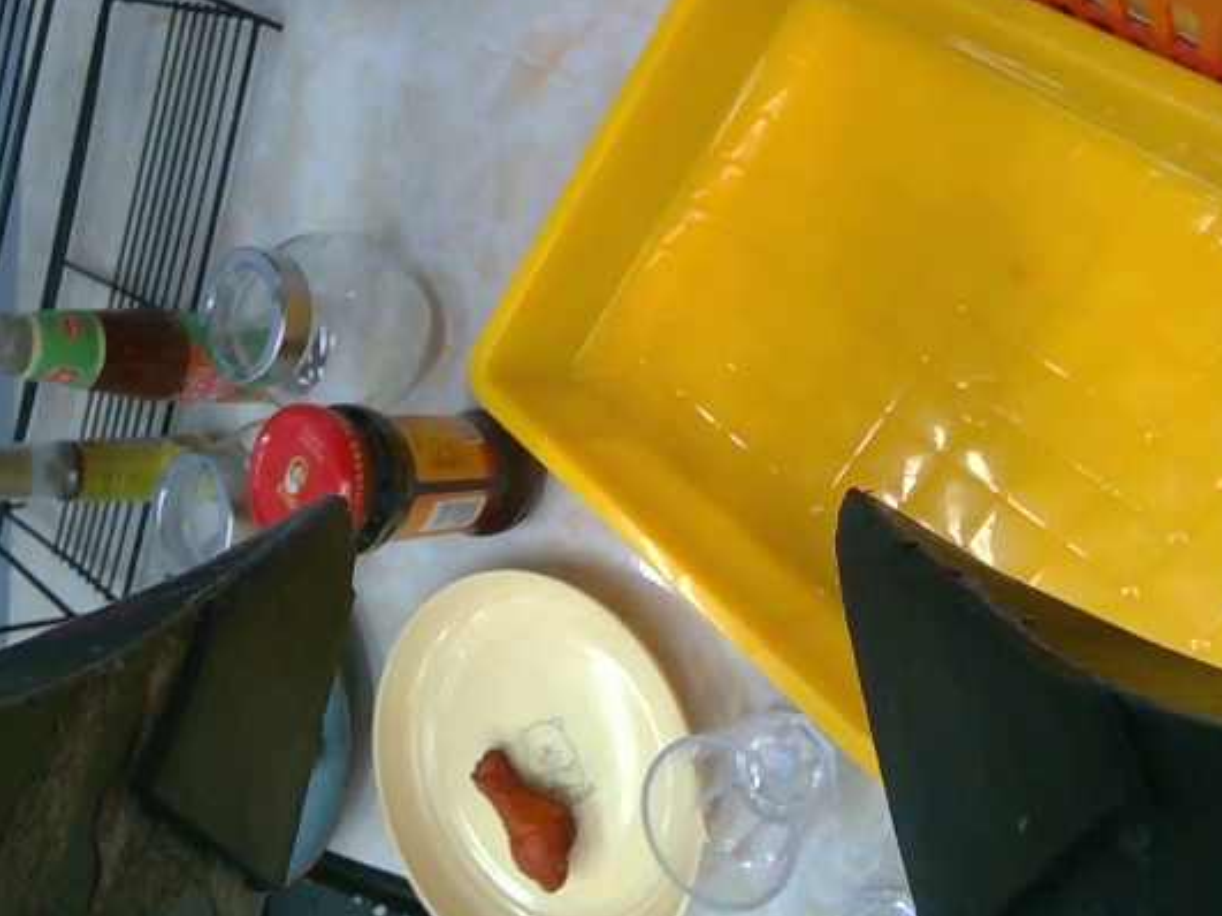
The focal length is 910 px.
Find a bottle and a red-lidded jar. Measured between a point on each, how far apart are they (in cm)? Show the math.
Bottle: pixel (139, 353), depth ~ 48.2 cm
Red-lidded jar: pixel (415, 475), depth ~ 38.8 cm
Gap across the image ~ 18.0 cm
Depth gap = 48.2 - 38.8 = 9.4 cm
Straight-line distance = sqrt(gap across the image**2 + depth gap**2) = sqrt(18.0**2 + 9.4**2) = 20.3 cm
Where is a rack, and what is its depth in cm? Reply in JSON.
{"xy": [178, 19], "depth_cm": 65.3}
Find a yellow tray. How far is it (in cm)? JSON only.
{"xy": [894, 233], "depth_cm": 37.9}
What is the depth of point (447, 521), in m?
0.417
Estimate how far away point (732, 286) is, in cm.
41.7
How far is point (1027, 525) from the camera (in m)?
0.347
